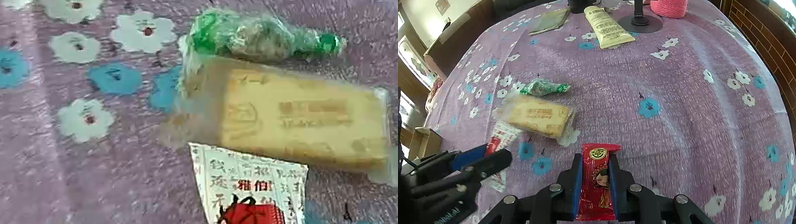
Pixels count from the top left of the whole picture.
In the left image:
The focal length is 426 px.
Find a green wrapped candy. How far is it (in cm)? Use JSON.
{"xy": [260, 39], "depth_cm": 16.8}
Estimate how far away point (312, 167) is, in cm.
16.4
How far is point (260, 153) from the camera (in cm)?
15.0
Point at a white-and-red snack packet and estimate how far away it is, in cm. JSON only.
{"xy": [254, 194], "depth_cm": 11.9}
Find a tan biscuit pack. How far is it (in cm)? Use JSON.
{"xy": [302, 118], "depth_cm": 15.5}
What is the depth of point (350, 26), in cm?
19.9
